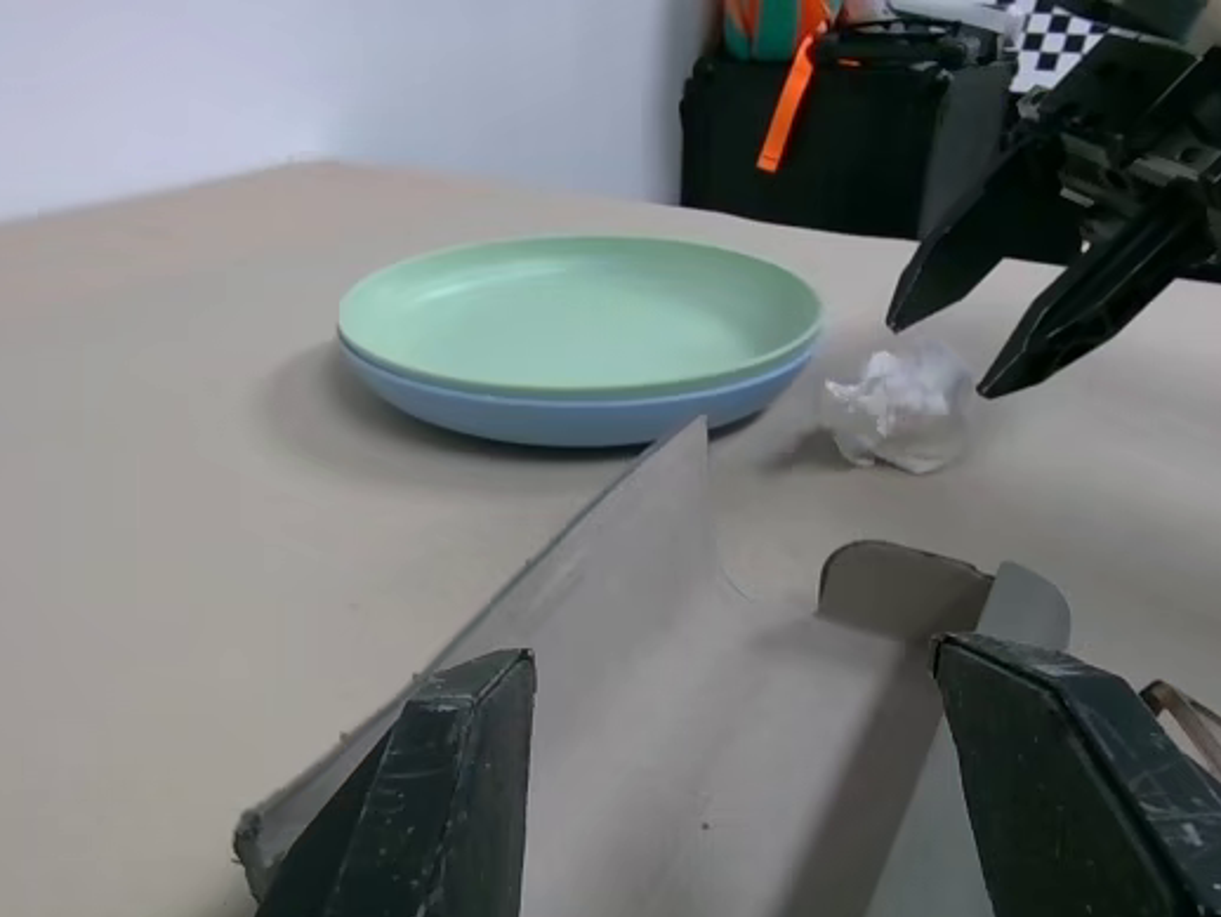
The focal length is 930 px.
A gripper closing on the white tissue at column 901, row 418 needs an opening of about 4.6 centimeters.
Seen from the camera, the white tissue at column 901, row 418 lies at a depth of 29.8 centimeters.
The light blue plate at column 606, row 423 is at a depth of 30.7 centimeters.
